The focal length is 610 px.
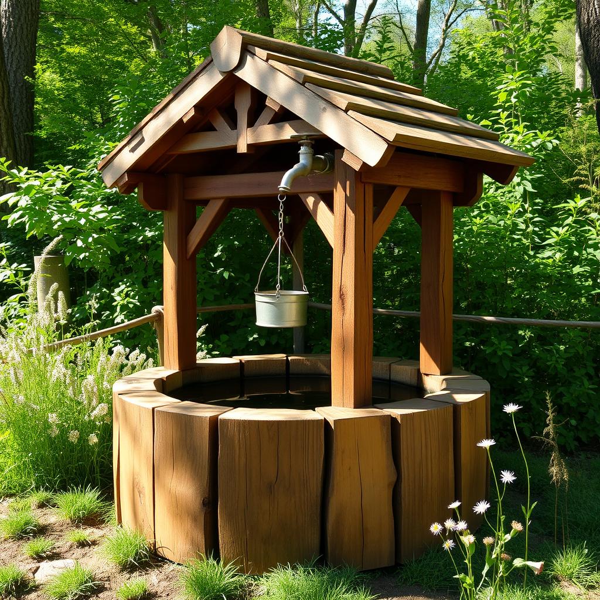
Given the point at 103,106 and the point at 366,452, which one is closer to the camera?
the point at 366,452

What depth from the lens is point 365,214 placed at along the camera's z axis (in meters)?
3.31

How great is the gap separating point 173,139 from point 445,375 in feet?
7.70

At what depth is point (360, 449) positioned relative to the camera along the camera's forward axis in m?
3.10

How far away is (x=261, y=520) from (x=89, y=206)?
458 cm

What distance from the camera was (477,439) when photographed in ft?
11.7

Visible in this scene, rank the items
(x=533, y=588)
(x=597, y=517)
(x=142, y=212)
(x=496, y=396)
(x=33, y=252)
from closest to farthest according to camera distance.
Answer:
1. (x=533, y=588)
2. (x=597, y=517)
3. (x=496, y=396)
4. (x=142, y=212)
5. (x=33, y=252)

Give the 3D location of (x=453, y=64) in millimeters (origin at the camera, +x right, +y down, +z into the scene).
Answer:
(2308, -3531, 9203)

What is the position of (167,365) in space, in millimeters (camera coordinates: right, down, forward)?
(-943, 470, 4375)

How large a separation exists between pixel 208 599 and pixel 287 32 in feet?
39.1

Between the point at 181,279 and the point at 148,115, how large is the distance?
1105mm

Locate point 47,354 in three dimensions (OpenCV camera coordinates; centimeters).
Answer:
(-182, 40, 443)

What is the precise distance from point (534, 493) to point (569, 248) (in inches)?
95.6

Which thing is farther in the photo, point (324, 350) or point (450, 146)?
point (324, 350)

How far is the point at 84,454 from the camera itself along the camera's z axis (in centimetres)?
429

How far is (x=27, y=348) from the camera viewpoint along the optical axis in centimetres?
452

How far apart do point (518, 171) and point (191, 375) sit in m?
3.68

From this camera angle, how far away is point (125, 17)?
11.4 m

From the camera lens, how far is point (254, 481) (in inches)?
121

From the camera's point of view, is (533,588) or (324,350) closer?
(533,588)

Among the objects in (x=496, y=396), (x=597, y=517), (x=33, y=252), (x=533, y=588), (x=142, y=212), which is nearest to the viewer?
(x=533, y=588)

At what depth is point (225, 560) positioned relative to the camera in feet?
10.4

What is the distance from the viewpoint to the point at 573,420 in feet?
16.6
